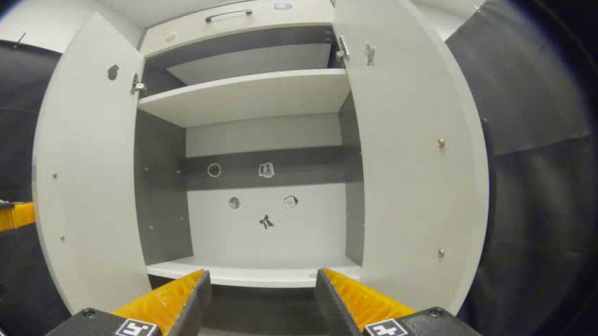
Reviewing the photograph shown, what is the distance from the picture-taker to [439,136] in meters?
0.152

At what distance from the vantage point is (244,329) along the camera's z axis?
452 mm

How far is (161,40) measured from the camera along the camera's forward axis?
1.315 feet

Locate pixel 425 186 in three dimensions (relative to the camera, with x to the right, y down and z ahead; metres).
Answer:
(0.115, 0.016, 0.178)

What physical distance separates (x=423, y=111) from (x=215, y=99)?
0.422 meters

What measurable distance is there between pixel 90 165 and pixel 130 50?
1.109 feet

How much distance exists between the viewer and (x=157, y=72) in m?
0.470

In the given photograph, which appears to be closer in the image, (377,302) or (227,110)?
(377,302)

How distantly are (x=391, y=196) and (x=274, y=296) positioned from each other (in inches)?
20.58

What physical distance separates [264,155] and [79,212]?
51.2 centimetres

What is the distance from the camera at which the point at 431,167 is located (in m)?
0.169

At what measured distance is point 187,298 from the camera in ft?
0.296

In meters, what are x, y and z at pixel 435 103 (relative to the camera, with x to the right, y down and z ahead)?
(0.111, -0.060, 0.148)

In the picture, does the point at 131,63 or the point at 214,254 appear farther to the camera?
the point at 214,254

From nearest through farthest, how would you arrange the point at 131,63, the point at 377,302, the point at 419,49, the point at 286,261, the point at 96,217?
the point at 377,302 < the point at 419,49 < the point at 96,217 < the point at 131,63 < the point at 286,261

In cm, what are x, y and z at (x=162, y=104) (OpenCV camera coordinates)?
(-30.4, -17.6, 42.4)

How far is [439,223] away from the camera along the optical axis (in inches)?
5.97

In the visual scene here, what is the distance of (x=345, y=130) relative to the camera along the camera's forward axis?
0.573 m

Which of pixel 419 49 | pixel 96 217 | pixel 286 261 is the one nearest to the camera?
pixel 419 49

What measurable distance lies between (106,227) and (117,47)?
45.9 centimetres

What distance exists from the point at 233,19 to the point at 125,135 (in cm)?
39.8

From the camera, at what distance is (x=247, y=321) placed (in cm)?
47.7

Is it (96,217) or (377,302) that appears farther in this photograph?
(96,217)
